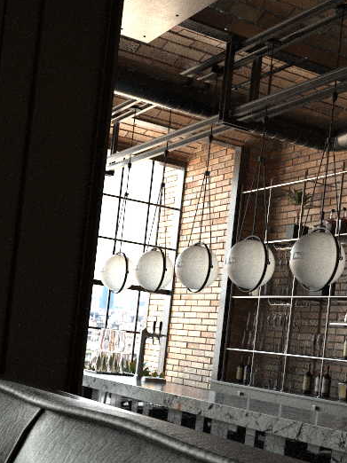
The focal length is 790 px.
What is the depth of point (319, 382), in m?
7.46
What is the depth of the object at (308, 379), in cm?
762.3
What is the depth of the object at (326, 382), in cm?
738.7
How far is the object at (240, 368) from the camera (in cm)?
863.8
